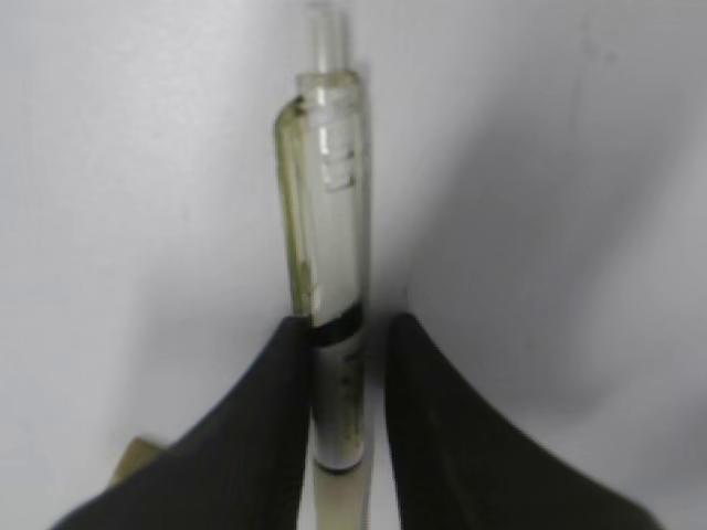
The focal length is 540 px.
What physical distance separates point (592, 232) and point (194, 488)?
81mm

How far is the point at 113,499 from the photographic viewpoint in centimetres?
6.0

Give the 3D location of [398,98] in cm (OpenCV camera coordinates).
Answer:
(0.7, -2.5, 9.3)

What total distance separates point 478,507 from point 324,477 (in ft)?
0.228

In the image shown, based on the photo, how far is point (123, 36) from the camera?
8.9 cm

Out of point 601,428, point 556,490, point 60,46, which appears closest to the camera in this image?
point 556,490

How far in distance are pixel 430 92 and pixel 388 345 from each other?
50 millimetres

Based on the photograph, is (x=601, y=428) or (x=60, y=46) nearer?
(x=60, y=46)

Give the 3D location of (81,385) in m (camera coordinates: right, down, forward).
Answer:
(-0.059, 0.031, 0.119)

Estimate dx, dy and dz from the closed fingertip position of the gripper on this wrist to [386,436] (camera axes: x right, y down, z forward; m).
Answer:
(0.008, 0.018, 0.002)

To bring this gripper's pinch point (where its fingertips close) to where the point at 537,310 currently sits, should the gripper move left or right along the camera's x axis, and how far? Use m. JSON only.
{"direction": "right", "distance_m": 0.038}

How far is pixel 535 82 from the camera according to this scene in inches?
3.60

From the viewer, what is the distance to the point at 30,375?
0.386 ft

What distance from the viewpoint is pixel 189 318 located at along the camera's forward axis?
0.111 metres

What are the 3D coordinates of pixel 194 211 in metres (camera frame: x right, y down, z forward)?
(-0.030, -0.006, 0.101)

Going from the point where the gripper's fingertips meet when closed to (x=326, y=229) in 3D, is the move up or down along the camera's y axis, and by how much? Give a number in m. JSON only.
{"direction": "up", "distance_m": 0.028}

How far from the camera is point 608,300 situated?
4.27 inches

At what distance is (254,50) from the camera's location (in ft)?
0.294

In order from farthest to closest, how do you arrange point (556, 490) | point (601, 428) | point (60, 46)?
point (601, 428) → point (60, 46) → point (556, 490)

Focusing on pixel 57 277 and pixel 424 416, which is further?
pixel 57 277

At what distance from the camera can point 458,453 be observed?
0.070 meters

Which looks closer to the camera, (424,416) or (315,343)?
(424,416)

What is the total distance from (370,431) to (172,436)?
4.5 cm

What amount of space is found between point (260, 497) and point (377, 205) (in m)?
0.055

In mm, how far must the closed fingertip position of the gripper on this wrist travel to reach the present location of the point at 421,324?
20

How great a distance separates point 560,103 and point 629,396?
0.219 ft

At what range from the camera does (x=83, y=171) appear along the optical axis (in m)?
0.099
